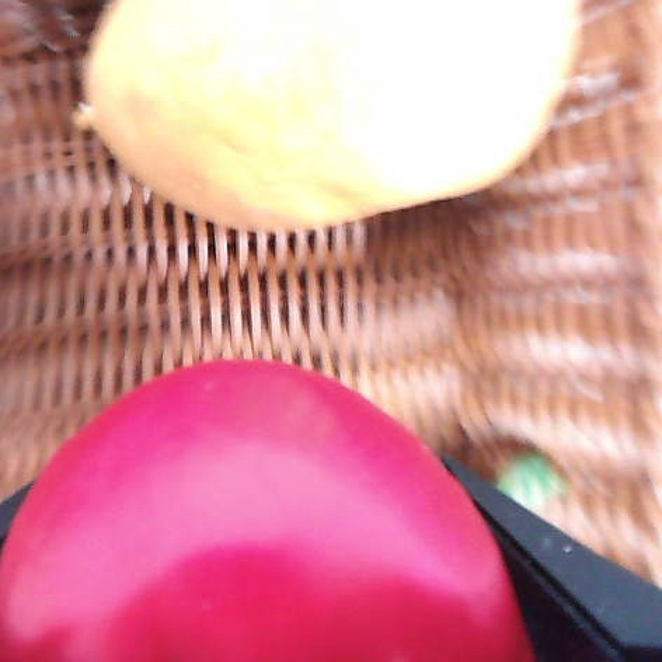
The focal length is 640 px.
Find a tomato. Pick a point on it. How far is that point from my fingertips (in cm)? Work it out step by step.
Where the fingertips would meet: pixel (262, 479), depth ≈ 12.3 cm
Tomato: pixel (241, 514), depth ≈ 7.1 cm
Ahead = object depth - fingertip depth = 7.1 - 12.3 = -5.2 cm
Right of the fingertips ≈ -0.3 cm
Down from the fingertips ≈ -0.9 cm
Total distance = √(ahead² + right² + down²) = √((-5.2)² + (-0.3)² + (-0.9)²) = 5.3 cm
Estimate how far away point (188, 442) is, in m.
0.077
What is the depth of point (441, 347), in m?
0.183
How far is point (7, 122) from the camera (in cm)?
16.9
